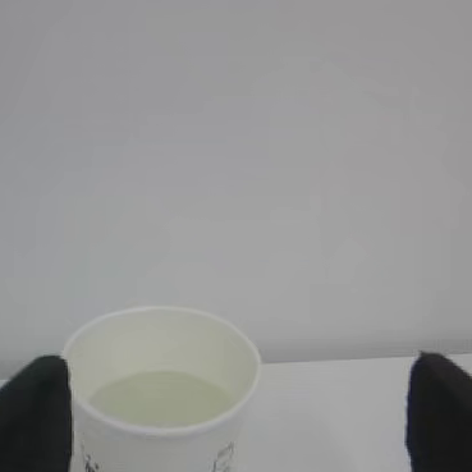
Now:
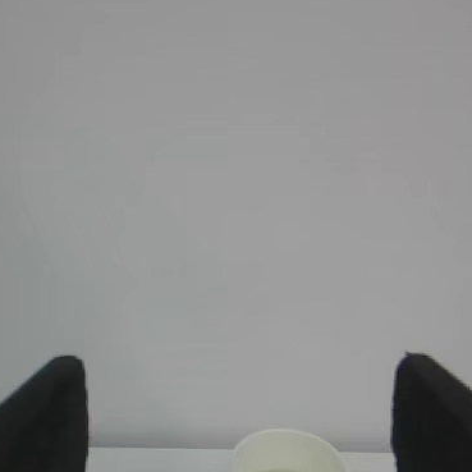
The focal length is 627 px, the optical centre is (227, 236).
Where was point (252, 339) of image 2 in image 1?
[110, 209]
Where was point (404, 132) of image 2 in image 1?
out of view
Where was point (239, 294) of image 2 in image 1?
[86, 135]
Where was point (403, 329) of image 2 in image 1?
[321, 186]
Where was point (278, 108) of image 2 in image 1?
out of view
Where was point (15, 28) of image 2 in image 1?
out of view
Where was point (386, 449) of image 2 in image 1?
[299, 361]
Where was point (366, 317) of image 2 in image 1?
[271, 170]
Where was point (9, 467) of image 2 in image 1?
on the gripper
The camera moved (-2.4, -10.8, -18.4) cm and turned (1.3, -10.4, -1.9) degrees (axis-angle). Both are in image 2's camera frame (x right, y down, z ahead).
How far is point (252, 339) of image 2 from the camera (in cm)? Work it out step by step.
In image 1: (110, 209)
Lens distortion: small
Without the rotation = (110, 209) rotated by (-1.3, 10.4, 1.9) degrees = (226, 222)
Parallax in y = 222 - 339 = -117 px
Pixels from centre = 222 - 236 = -14 px
Depth = (focal length * move down - pixels from centre * move ahead) / parallax = (627 * (-10.8) - (-14) * (-18.4)) / (-117) = (-6771.6 - 257.6) / (-117) = -7029.2 / (-117) = 60.1 cm
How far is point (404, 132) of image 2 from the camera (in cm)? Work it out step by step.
In image 1: out of view, so can't triangulate
Depth ~ 50.5 cm
